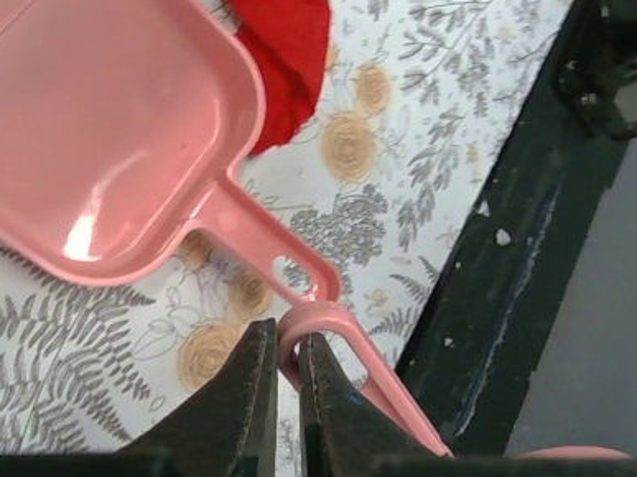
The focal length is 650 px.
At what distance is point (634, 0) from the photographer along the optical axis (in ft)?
1.691

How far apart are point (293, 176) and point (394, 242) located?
3.31 inches

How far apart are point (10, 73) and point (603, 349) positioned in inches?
19.67

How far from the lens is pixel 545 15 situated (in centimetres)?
50.4

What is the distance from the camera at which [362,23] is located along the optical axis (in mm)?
392

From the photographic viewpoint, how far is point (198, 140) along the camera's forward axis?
12.67 inches

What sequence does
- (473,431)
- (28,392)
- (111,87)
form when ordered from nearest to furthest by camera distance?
1. (28,392)
2. (111,87)
3. (473,431)

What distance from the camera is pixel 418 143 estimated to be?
41.9 cm

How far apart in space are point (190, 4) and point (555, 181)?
13.00 inches

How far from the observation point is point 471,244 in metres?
0.454

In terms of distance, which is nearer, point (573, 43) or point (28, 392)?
point (28, 392)

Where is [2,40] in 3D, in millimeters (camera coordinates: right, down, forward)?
(-133, -83, 268)

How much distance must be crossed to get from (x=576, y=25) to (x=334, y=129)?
27.0cm

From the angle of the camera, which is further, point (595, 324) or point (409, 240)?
point (595, 324)

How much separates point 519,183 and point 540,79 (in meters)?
0.084

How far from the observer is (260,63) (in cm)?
33.9

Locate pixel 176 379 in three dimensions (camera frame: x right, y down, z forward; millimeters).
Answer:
(-70, 70, 314)

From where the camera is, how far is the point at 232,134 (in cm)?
31.6

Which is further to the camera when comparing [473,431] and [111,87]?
[473,431]

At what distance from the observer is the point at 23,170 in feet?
0.889

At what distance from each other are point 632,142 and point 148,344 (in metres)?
0.476

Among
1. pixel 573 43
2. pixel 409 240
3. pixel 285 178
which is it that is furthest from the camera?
pixel 573 43

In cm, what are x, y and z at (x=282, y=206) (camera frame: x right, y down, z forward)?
(-2.0, -1.7, 35.4)
